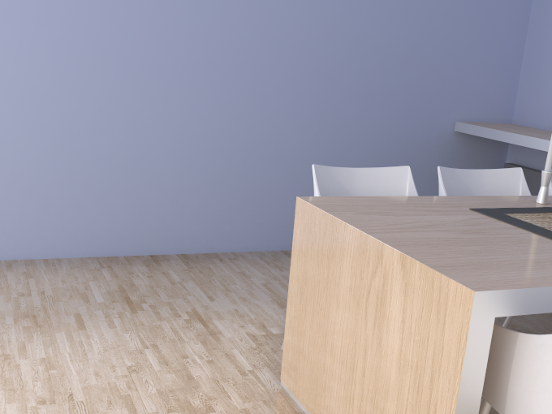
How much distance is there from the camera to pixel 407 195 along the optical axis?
9.61 feet

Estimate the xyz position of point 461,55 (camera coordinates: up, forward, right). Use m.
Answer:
(0.96, 4.64, 1.18)

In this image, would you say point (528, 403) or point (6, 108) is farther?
point (6, 108)

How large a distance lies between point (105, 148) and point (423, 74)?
202 centimetres

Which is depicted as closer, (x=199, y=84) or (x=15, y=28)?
(x=15, y=28)

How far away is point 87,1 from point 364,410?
8.61ft

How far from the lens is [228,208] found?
427 centimetres

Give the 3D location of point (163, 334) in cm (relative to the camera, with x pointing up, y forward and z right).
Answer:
(-54, 304, -48)

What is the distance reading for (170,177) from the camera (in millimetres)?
4099

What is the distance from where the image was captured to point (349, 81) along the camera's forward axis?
173 inches

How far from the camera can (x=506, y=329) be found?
1.75 m

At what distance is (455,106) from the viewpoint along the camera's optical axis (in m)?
4.71

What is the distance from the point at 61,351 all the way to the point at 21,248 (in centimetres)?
124

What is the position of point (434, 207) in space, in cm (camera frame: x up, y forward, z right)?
(0, 252, 55)

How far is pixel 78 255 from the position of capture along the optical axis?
4.00 metres

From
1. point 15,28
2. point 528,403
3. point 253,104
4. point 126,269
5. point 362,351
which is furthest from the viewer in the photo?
point 253,104

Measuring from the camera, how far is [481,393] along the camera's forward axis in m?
1.69

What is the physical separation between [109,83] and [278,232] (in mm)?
1337

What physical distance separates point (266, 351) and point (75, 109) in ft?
5.71

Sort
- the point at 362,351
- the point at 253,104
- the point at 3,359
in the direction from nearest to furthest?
the point at 362,351
the point at 3,359
the point at 253,104

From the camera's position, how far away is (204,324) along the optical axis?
319cm

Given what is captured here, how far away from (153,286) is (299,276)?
1333mm

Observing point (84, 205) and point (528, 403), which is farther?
point (84, 205)
